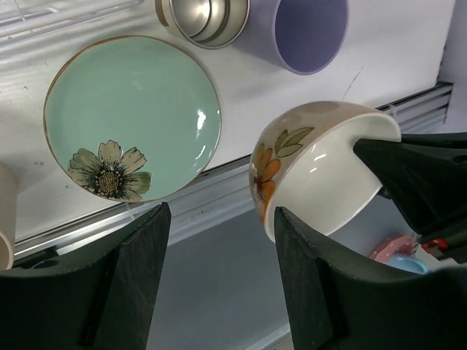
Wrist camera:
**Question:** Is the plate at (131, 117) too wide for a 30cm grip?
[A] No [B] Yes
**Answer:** [A] No

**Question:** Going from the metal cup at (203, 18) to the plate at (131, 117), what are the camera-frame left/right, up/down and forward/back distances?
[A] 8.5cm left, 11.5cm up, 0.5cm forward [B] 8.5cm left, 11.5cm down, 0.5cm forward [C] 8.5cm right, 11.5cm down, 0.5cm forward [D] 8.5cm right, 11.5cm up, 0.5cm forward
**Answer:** [B] 8.5cm left, 11.5cm down, 0.5cm forward

